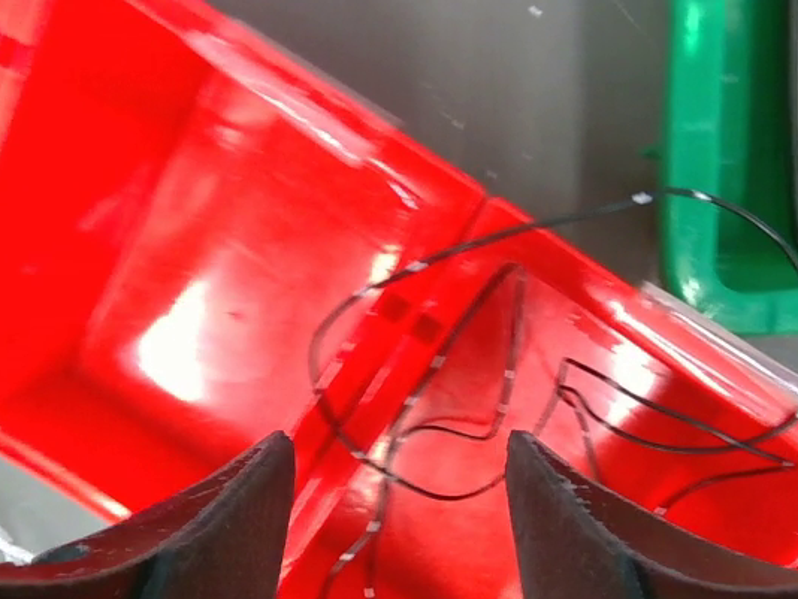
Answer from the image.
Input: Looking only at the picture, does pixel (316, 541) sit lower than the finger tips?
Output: Yes.
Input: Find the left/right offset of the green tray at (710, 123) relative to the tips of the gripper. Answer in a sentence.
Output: The arm's lateral step to align the jaws with the green tray at (710, 123) is 7.4 centimeters right.
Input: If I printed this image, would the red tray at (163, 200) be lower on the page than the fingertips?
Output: No.
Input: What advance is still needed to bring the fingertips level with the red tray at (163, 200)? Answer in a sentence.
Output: Counting only the direction the gripper points, the red tray at (163, 200) is ahead of the jaw tips by 10.6 centimeters.
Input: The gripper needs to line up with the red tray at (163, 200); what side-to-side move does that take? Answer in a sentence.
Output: The off-center distance of the red tray at (163, 200) from the gripper centerline is 8.9 centimeters left.
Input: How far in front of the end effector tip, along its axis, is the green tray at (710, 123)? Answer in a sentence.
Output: To be level with the green tray at (710, 123), the gripper must still advance 5.0 centimeters.
